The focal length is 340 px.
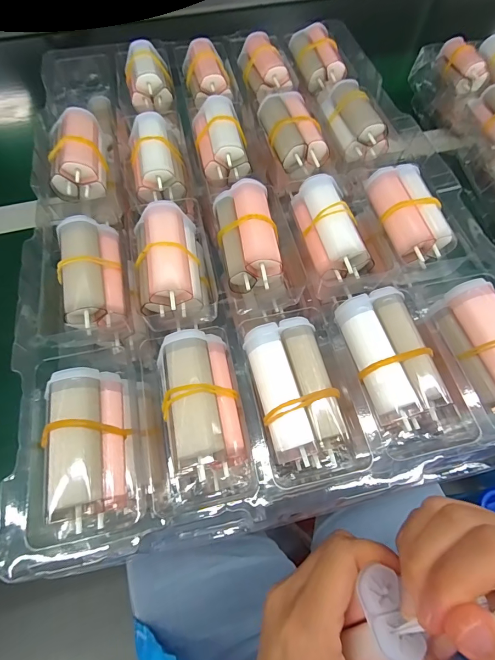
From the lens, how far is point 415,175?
8.75 inches

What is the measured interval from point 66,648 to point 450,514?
924 millimetres

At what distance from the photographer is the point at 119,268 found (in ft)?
0.674

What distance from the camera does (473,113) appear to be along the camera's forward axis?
0.343 meters

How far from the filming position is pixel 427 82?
0.393 metres

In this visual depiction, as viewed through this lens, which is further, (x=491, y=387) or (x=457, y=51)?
(x=457, y=51)

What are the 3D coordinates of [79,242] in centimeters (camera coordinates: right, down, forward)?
(-10.0, -5.2, 20.2)

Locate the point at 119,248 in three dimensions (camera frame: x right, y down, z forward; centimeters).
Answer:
(-8.0, -5.1, 21.2)

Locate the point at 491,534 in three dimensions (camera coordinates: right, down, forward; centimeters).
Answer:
(9.4, 7.9, 13.2)

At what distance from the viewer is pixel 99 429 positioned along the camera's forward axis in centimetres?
15.8

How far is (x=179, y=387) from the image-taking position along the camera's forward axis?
160mm

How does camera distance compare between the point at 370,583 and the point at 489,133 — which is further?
the point at 489,133

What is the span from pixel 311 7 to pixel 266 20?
14.1cm

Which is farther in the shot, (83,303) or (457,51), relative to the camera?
(457,51)

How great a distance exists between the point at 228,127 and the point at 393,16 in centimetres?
124.0

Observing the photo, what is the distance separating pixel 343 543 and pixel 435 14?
4.903 ft

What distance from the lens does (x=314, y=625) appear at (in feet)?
0.493

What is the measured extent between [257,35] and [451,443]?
14.21 inches

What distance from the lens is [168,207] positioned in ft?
0.677

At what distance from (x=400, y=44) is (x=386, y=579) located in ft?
4.869

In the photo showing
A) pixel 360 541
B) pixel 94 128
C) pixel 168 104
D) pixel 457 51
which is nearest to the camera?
pixel 360 541

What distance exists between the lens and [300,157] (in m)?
0.245

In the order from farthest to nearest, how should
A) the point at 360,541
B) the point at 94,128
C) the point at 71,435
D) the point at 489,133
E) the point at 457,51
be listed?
1. the point at 457,51
2. the point at 489,133
3. the point at 94,128
4. the point at 360,541
5. the point at 71,435
